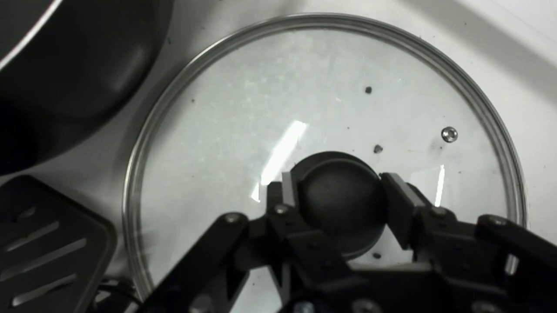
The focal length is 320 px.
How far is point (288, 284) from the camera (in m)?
0.106
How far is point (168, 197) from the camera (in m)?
0.207
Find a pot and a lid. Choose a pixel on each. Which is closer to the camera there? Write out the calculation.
Pot: pixel (80, 44), depth ≈ 12.8 cm
Lid: pixel (318, 83), depth ≈ 21.8 cm
Depths: 12.8 < 21.8
Closer: pot
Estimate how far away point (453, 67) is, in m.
0.215
